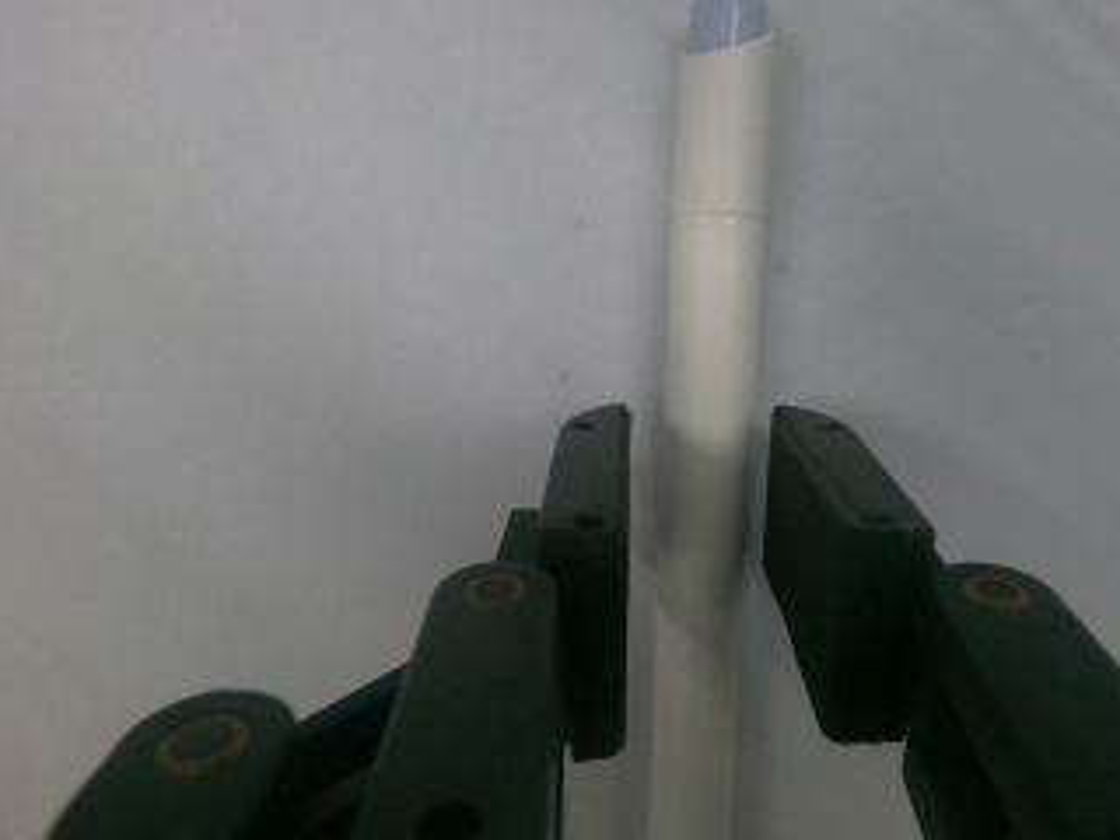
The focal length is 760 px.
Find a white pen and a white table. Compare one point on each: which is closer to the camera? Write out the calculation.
White pen: pixel (715, 316), depth ≈ 8.8 cm
White table: pixel (229, 229), depth ≈ 11.1 cm
Comparison: 8.8 < 11.1
Answer: white pen
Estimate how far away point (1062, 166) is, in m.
0.108
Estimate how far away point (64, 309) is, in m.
0.112
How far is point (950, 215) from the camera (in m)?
0.109
